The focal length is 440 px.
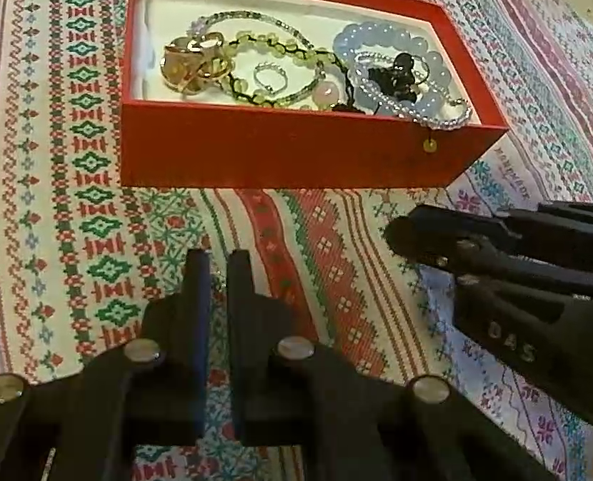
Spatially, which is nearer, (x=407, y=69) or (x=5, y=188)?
(x=5, y=188)

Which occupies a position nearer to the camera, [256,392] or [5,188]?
[256,392]

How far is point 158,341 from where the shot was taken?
0.08 m

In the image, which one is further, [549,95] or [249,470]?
[549,95]

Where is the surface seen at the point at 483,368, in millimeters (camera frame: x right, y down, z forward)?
(95, 67, 201)

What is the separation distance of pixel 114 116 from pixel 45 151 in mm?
39

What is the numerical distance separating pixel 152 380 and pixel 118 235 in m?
0.10

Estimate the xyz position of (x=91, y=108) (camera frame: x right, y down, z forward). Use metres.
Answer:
(-0.095, -0.060, 0.182)

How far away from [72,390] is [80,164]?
0.13 meters

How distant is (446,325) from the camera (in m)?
0.20

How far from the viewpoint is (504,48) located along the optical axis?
1.026 ft

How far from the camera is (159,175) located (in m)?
0.17

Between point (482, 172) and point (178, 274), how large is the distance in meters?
0.19

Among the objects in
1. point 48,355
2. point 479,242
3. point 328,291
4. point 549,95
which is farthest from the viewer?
point 549,95

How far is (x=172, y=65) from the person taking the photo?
0.500 ft

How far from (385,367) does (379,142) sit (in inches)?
3.78

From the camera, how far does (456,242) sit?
17.1cm

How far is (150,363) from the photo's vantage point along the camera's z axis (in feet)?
0.25

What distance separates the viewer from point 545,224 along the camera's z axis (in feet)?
0.55

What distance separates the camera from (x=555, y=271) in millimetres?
131

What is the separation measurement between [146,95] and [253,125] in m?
0.04

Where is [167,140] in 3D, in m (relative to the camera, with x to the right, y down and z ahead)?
(-0.046, -0.035, 0.150)

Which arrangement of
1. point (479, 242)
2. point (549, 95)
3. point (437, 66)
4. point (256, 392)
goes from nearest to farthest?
point (256, 392) < point (479, 242) < point (437, 66) < point (549, 95)
